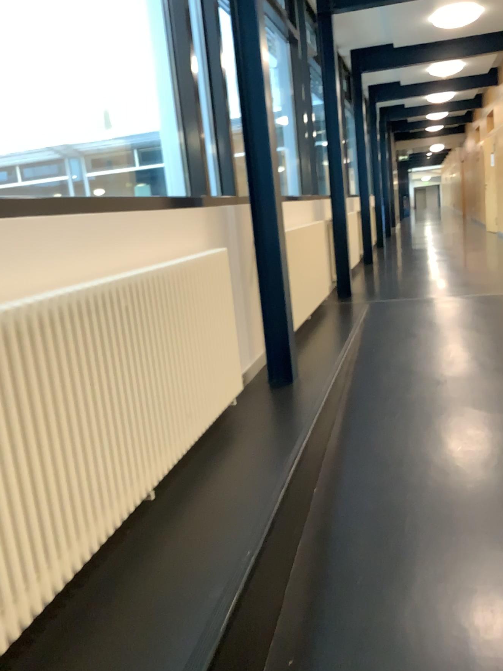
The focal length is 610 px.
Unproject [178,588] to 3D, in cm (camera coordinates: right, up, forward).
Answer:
(-20, -70, 169)

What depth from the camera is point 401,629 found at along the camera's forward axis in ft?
6.42

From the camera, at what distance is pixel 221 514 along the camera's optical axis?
6.88 feet

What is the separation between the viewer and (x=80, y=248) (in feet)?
6.45

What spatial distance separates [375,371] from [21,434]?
3016 mm

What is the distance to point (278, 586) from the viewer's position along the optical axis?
193 cm

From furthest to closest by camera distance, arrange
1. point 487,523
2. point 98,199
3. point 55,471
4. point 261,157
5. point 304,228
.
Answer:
point 304,228 → point 261,157 → point 487,523 → point 98,199 → point 55,471

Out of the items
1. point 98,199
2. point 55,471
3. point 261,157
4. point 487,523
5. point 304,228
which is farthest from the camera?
point 304,228

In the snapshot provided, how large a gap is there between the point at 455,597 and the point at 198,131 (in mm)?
2628

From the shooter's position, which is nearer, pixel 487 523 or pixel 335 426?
pixel 487 523

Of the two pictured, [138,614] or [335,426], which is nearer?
[138,614]

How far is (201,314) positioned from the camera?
269 centimetres

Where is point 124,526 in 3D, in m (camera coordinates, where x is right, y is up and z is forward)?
(-0.44, -0.65, 2.10)

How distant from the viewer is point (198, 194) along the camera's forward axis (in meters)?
3.42

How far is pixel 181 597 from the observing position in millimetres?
1654

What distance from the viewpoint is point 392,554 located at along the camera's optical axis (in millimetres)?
2314

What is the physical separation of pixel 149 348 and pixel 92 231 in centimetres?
45

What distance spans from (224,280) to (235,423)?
2.32ft

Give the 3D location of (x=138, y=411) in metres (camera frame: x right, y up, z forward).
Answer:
(-0.38, -0.26, 2.08)

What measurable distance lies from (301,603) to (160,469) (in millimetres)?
680

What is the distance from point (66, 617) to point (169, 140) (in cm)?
236

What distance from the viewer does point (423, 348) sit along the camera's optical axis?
450 cm

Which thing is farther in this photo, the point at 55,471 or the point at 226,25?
the point at 226,25
